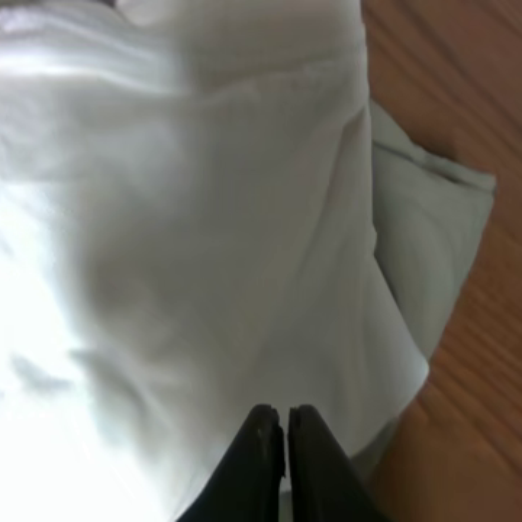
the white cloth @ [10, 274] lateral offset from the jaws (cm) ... 10.9 left
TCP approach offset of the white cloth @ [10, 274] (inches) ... 3.7
